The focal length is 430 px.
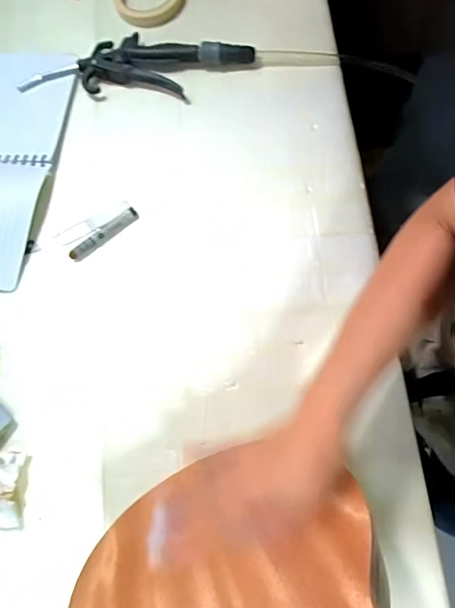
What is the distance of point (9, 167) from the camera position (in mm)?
545

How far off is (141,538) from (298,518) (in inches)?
5.18

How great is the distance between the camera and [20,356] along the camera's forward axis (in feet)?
1.640

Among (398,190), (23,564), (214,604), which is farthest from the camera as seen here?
(398,190)

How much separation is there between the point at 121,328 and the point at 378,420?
0.302 metres

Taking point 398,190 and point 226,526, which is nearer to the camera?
point 226,526

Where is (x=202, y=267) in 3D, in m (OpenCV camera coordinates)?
(-0.030, -0.045, 0.514)

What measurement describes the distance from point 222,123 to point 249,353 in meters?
0.310

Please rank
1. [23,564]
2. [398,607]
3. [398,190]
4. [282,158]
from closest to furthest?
[398,607], [23,564], [282,158], [398,190]

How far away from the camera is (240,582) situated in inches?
11.35

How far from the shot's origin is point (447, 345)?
1.447 feet

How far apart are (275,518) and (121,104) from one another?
53.5 cm

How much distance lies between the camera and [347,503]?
31.2cm

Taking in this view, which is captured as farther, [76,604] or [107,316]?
[107,316]

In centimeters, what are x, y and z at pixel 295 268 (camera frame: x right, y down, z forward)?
(8.0, -4.2, 49.7)

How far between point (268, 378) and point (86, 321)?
223 millimetres

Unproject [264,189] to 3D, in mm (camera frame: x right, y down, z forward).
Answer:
(47, -145, 532)

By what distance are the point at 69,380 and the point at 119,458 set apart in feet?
0.347

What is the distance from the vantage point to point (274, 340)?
0.473 metres

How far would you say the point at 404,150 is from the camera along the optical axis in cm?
130.0

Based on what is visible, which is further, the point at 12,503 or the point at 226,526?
the point at 12,503

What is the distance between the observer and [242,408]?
0.461m

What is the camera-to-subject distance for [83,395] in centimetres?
48.7
